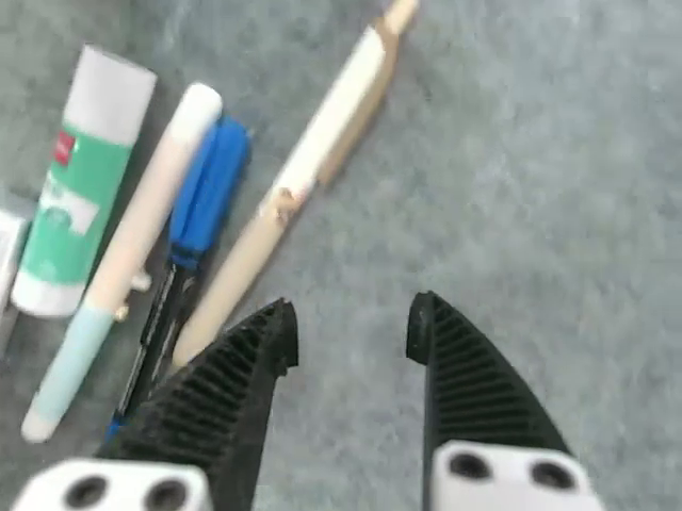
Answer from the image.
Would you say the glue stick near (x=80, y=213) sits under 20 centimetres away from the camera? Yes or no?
Yes
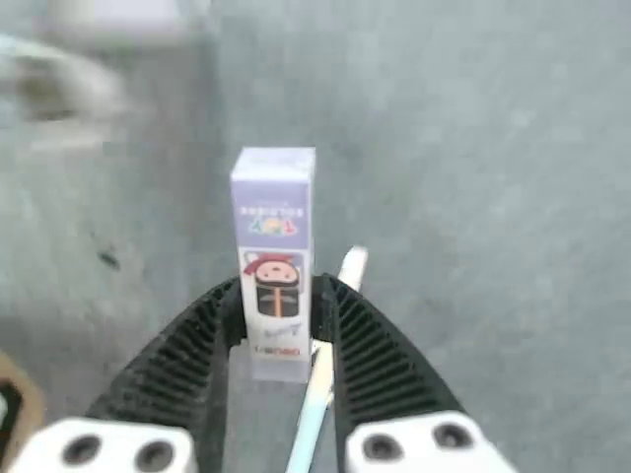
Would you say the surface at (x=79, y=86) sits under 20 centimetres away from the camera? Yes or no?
No
